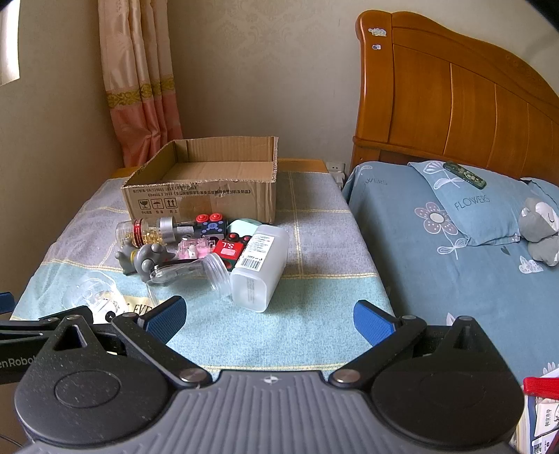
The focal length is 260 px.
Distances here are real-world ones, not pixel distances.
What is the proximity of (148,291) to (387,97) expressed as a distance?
2.977 ft

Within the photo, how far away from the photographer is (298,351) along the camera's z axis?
250 millimetres

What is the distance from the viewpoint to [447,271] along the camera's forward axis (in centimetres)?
47.2

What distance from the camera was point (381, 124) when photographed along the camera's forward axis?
795 millimetres

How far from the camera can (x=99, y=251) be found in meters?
0.362

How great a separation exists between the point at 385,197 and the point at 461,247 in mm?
264

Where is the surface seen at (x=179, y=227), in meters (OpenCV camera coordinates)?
(-0.136, -0.018, 0.377)

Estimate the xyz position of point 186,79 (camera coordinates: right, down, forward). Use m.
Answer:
(-0.352, -0.680, 0.911)

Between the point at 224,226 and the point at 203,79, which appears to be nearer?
the point at 224,226

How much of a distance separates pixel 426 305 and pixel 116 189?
0.693 metres

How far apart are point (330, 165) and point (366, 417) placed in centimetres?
116.9

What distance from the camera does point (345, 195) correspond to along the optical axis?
37.87 inches

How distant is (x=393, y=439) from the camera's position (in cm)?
3.4

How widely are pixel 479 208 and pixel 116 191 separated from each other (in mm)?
934

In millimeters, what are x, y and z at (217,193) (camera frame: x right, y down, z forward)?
(-77, -68, 376)

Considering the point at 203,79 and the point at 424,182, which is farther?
the point at 203,79

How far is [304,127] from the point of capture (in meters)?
1.023

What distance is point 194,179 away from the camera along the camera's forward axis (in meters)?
0.510

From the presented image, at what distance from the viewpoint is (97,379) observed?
46 mm

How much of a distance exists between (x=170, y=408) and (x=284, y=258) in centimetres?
26.3

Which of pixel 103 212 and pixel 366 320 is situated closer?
pixel 366 320

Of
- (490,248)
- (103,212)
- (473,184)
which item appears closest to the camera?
(103,212)

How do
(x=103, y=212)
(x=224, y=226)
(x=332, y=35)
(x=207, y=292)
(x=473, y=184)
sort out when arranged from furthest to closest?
(x=332, y=35)
(x=473, y=184)
(x=103, y=212)
(x=224, y=226)
(x=207, y=292)
